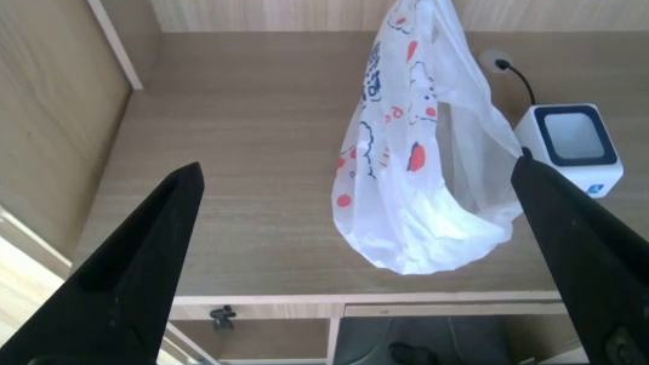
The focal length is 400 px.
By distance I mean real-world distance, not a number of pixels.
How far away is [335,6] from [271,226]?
39.5 centimetres

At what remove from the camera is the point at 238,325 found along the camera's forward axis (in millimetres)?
993

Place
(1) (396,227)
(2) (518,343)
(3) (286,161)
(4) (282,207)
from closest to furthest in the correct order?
1. (1) (396,227)
2. (4) (282,207)
3. (3) (286,161)
4. (2) (518,343)

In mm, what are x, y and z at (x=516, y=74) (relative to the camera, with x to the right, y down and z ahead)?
(308, -173, 661)

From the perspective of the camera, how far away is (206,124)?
581 millimetres

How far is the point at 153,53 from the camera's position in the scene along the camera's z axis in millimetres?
653

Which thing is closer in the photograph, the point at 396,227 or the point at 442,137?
the point at 396,227

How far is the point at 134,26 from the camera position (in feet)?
1.928

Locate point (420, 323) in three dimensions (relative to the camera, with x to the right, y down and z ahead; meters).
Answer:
(0.264, 0.393, 1.123)

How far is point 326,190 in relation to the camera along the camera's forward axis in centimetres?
52.0

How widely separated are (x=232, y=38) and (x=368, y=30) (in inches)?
9.23

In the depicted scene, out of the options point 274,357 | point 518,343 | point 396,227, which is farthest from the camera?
point 518,343

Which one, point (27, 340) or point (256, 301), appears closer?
point (27, 340)

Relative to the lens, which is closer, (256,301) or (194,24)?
(256,301)

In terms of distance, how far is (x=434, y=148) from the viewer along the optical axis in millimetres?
385

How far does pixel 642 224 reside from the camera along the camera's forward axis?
50.8 cm

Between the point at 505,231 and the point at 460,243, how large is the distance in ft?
0.216

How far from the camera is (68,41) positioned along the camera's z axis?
47.6 centimetres

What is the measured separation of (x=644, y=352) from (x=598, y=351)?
14mm

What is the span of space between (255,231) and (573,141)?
406mm

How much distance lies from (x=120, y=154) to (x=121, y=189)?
0.200 ft

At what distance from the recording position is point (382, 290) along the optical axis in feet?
1.465

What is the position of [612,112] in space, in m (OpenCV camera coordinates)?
(0.434, -0.106, 0.620)
